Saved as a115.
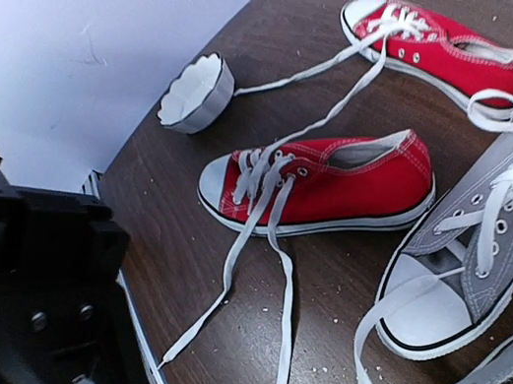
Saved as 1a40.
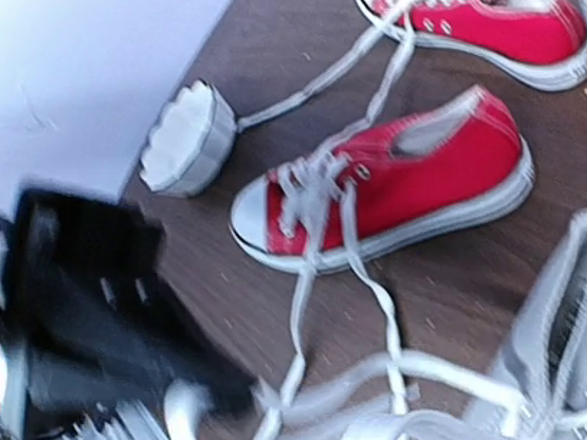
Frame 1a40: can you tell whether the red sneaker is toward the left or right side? right
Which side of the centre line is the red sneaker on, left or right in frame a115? right
